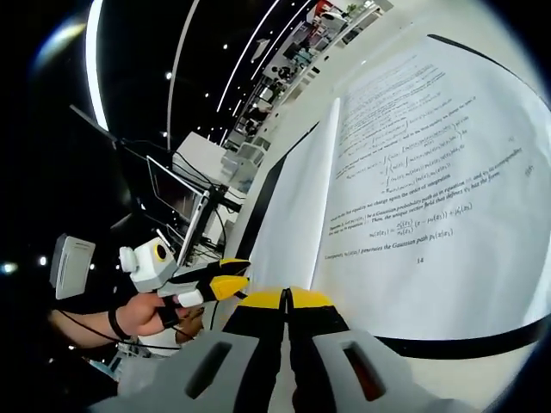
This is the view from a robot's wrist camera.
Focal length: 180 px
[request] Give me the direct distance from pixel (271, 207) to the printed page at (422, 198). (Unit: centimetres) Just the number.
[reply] 24.9
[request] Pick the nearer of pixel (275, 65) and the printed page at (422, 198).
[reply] printed page at (422, 198)
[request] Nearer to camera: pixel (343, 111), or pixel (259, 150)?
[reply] pixel (343, 111)
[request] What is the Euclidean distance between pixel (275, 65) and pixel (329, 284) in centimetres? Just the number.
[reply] 601.8
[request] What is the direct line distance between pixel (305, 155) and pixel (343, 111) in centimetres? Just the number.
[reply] 9.6
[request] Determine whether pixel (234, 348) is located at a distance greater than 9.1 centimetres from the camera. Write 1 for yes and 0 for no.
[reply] 0
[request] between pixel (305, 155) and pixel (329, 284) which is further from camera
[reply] pixel (305, 155)
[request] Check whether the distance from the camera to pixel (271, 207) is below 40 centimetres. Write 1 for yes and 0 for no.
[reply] 1
